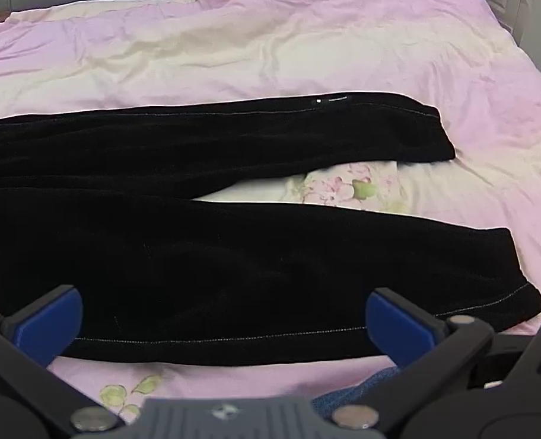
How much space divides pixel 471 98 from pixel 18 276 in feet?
2.749

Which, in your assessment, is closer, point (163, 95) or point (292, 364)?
point (292, 364)

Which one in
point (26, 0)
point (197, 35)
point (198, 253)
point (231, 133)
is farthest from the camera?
point (26, 0)

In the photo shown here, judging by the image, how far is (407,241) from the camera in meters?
0.564

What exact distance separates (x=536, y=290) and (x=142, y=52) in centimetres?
84.2

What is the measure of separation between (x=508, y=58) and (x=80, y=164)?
3.040 ft

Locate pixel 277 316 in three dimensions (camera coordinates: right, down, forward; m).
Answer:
(0.010, 0.113, 0.505)

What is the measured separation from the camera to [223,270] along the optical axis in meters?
0.545

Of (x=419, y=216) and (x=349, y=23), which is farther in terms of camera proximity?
(x=349, y=23)

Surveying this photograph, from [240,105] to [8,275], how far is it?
1.606 ft

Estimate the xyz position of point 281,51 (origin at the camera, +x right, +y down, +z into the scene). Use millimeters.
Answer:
(27, -355, 895)

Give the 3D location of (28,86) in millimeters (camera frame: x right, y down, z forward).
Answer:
(-529, -287, 834)

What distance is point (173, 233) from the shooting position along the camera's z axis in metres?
0.579

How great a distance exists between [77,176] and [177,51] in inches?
14.85

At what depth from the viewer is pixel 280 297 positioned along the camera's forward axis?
20.57 inches

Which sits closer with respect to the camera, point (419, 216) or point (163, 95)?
point (419, 216)

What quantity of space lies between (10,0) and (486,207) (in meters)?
1.501

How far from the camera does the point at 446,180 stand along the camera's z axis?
0.651 metres

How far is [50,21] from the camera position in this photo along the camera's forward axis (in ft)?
3.489

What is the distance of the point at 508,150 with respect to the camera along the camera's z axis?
2.282ft

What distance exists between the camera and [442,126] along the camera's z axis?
74.2 cm

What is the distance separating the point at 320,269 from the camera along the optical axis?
54.1 cm

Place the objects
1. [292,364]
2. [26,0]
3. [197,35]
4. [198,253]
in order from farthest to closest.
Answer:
[26,0] > [197,35] > [198,253] > [292,364]
